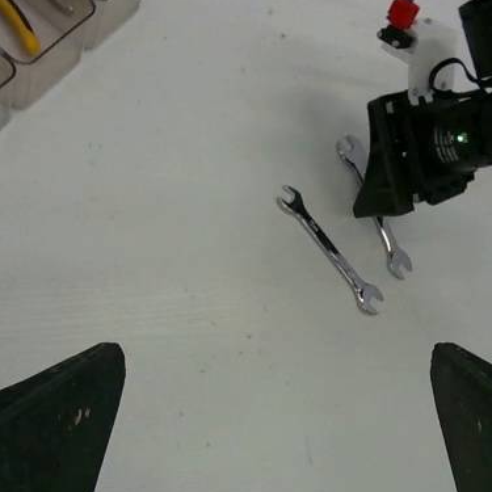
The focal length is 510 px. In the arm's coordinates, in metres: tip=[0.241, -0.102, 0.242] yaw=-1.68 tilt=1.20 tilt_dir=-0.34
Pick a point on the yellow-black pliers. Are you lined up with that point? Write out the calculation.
Yellow-black pliers: pixel (8, 7)
Where the gripper would land if it went straight down: (110, 397)
Gap right in the picture ≈ -0.098 m
Gap up in the picture ≈ 0.276 m
Picture right, in the arm's axes = (cos(yaw), sin(yaw)) = (cos(-1.68), sin(-1.68)) = (-0.109, -0.994)
Picture up, in the arm's axes = (-sin(yaw), cos(yaw)) = (0.994, -0.109)
Move = gap right × picture right + gap up × picture up = -0.098 × (-0.109, -0.994) + 0.276 × (0.994, -0.109) = (0.285, 0.067) m
New position = tip + move = (0.241, -0.102) + (0.285, 0.067) = (0.526, -0.035) m
Distance to move = √(0.285² + 0.067²) = 0.293 m
Lined up (within 0.02 m)? 0.293 ≥ 0.02, so no
